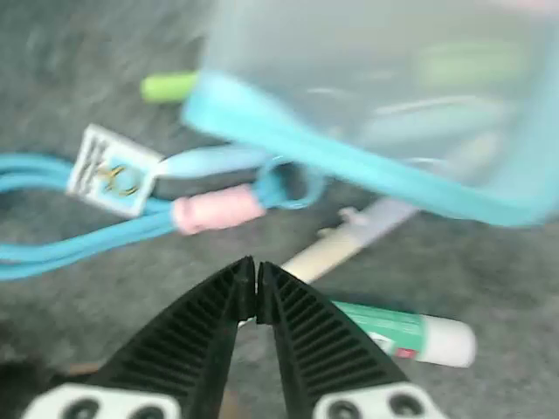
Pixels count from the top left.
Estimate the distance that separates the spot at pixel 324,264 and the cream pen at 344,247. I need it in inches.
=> approx. 0.4 inches
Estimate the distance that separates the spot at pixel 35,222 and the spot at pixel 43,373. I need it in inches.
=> approx. 3.0 inches
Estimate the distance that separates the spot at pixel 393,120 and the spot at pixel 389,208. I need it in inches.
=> approx. 1.4 inches
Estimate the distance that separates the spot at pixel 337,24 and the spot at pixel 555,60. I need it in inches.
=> approx. 3.5 inches
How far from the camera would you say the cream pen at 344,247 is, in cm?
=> approx. 16.9 centimetres
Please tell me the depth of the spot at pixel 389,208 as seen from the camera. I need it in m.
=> approx. 0.169 metres
